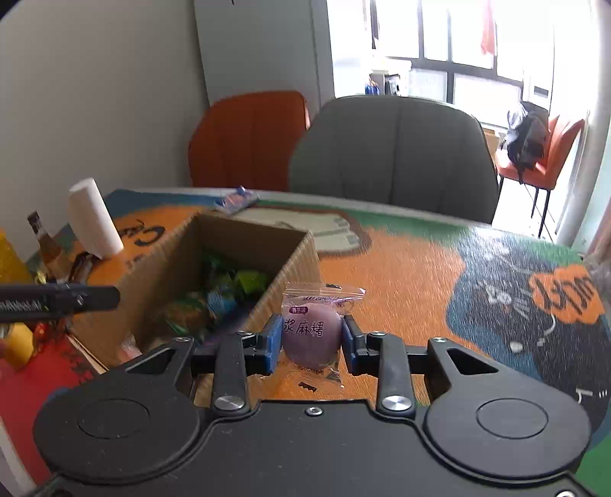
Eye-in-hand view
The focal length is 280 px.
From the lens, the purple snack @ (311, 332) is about 5.0 in away.
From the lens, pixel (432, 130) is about 21.8 in away.
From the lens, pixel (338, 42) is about 29.3 in away.
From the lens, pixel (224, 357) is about 3.1 in away.
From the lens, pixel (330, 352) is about 4.9 in away.
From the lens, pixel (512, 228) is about 62.8 in away.
